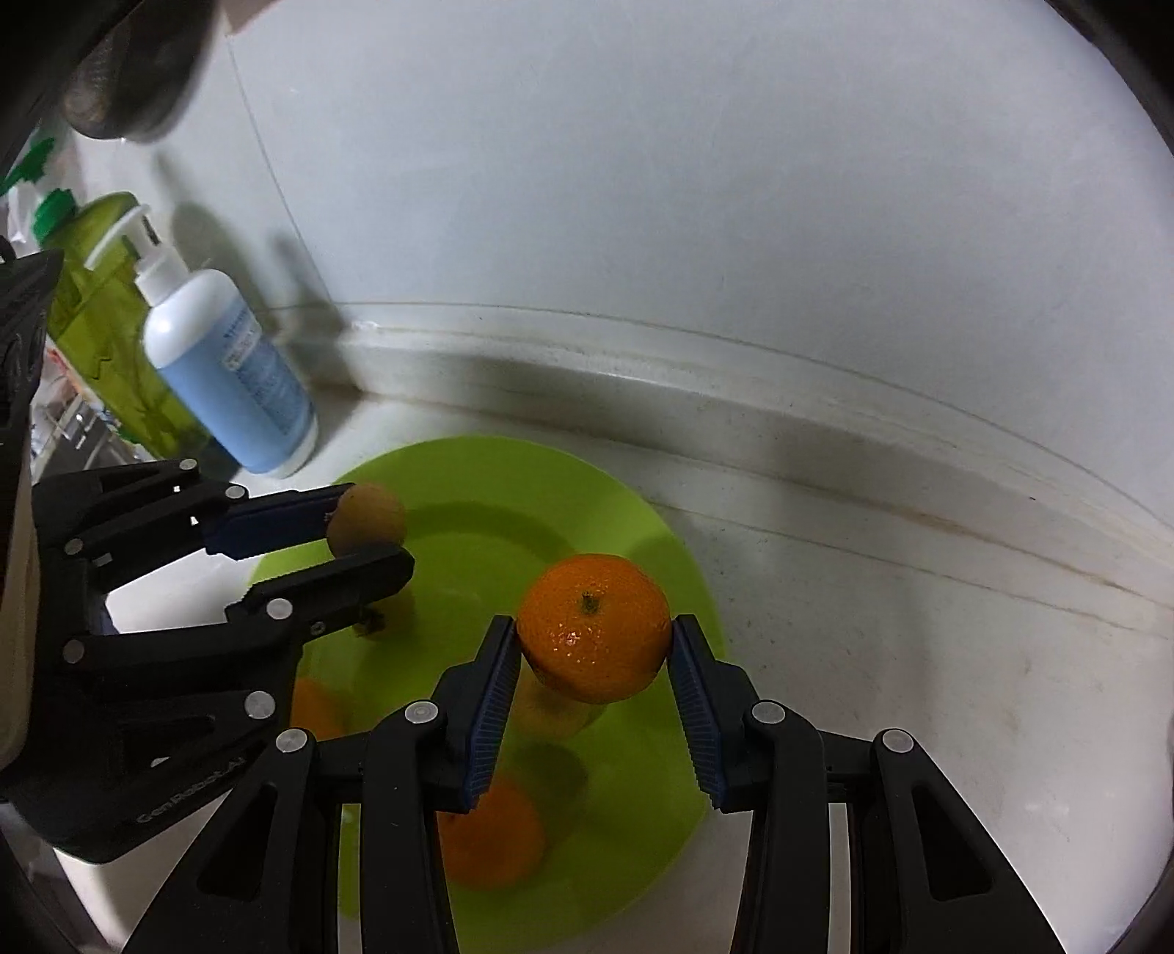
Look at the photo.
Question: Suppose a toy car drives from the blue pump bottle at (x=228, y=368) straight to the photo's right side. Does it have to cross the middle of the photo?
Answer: yes

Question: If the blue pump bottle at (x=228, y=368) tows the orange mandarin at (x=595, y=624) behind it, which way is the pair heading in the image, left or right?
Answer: left

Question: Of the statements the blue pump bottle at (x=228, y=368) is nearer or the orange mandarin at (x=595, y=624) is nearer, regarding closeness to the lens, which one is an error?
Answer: the blue pump bottle is nearer

